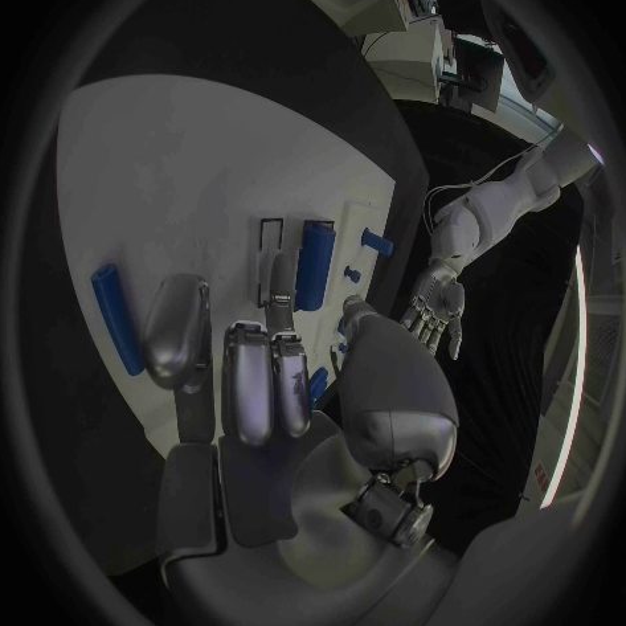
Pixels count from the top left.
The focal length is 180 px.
**Question:** Which is farther out, the spot at <372, 283> or the spot at <254, 224>? Use a full sentence.
**Answer:** Of the pair the spot at <372, 283> and the spot at <254, 224>, the one farther out is the spot at <372, 283>.

**Question:** What distance separates the spot at <260, 193> from the spot at <323, 211> in centimeters? Use a full sentence.
**Answer:** A straight line from the spot at <260, 193> to the spot at <323, 211> would be 7.3 cm long.

**Question:** How far back from the lens is the spot at <416, 178> in centimeters? Use a full sentence.
**Answer:** Relative to the camera, the spot at <416, 178> sits at a depth of 37.1 cm.

**Question:** Does the camera see the spot at <301, 229> at a greater distance than the spot at <260, 193>?
**Answer:** Yes

**Question:** Judging from the image, how far is the spot at <301, 229> from the spot at <416, 178> in centimeters? Use a full sentence.
**Answer:** distance from the spot at <301, 229> to the spot at <416, 178> is roughly 42.6 cm

**Question:** How far is the spot at <323, 211> from me, looking through this camera in centimeters? Use a full sentence.
**Answer:** From the look of it, the spot at <323, 211> is 16.4 cm from the camera.

**Question:** Under 20 cm from the camera, the spot at <241, 285>?
**Answer:** Yes

